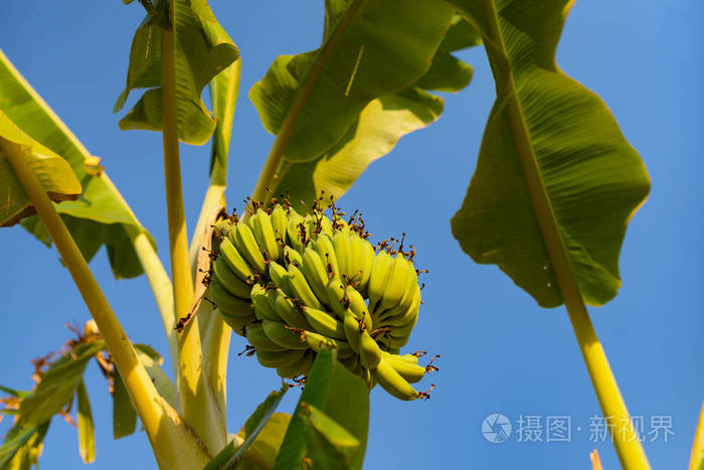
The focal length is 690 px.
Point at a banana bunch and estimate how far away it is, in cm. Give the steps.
Position in the image: (319, 294)
Endpoints: (216, 236), (435, 368)
Size in pixels = √((435 - 216)² + (368 - 236)²) = 256 px
Actual size ≈ 46.8 cm
Depth = focal length × actual size / size in pixels = 690 × 46.8 / 256 = 126.1 cm
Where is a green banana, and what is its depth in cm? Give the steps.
Position in the image: (378, 279)
Endpoints: (371, 311), (383, 251)
Size in pixels = √((383 - 371)² + (311 - 251)²) = 61 px
Actual size ≈ 11.1 cm
Depth = focal length × actual size / size in pixels = 690 × 11.1 / 61 = 125.6 cm
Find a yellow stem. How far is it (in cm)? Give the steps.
Position in the image: (181, 270)
Endpoints: (169, 0), (213, 451)
Size in pixels = √((213 - 169)² + (451 - 0)²) = 453 px
Actual size ≈ 105.5 cm
Depth = focal length × actual size / size in pixels = 690 × 105.5 / 453 = 160.7 cm
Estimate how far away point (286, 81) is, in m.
1.948
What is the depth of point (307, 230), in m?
1.340
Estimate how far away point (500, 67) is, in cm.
156.9
